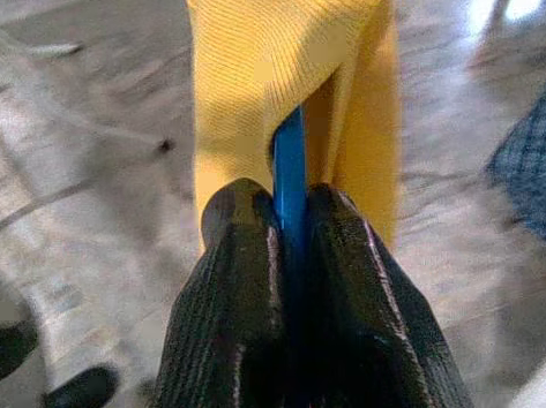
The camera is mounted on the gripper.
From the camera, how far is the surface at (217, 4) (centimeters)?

9.1

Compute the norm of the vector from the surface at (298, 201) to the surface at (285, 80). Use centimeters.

2.2

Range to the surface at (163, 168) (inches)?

40.0

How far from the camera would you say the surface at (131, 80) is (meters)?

1.185

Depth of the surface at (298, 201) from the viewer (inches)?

3.3

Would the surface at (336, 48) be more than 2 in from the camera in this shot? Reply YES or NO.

YES

